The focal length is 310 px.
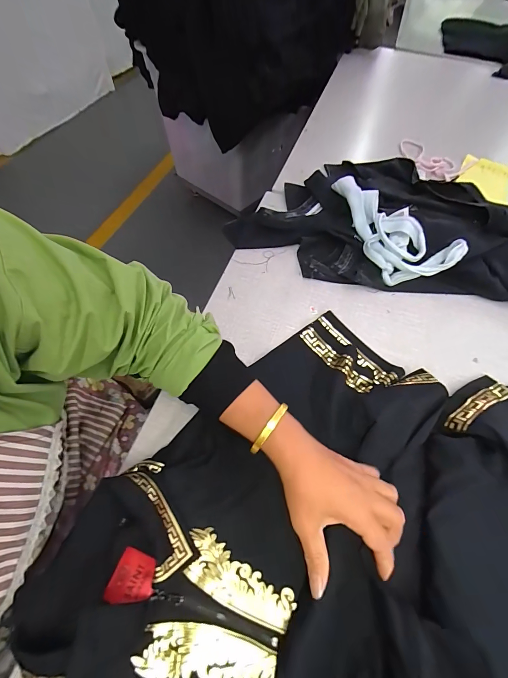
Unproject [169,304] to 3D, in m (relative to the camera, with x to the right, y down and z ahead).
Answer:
(-0.093, -0.038, 0.339)

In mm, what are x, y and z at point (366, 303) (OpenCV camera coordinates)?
(206, -65, 557)

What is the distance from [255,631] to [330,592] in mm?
87

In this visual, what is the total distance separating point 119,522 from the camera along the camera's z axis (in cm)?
35.6

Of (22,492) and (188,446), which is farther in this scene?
(188,446)

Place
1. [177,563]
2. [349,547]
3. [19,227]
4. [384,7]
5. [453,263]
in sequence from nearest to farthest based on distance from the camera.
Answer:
[19,227], [177,563], [349,547], [453,263], [384,7]

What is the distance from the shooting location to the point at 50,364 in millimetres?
239

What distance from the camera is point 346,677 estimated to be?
11.07 inches

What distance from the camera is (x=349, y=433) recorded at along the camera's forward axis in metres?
0.413

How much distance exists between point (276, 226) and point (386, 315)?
279mm

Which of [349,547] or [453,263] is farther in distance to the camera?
[453,263]

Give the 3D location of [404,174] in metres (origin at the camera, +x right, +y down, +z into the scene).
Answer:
(0.357, -0.389, 0.725)

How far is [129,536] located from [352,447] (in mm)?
287

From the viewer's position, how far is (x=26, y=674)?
0.895 ft

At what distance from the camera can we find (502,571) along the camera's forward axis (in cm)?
37.4

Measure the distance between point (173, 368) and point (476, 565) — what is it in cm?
45.0

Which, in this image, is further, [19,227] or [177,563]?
[177,563]

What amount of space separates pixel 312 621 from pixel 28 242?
44.2 centimetres

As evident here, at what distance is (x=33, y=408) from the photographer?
0.259 meters

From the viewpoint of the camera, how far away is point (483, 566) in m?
0.383

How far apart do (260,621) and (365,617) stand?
0.107 meters

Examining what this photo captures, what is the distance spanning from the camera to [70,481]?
387 mm

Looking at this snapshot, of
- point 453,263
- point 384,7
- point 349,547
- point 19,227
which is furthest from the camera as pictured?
point 384,7
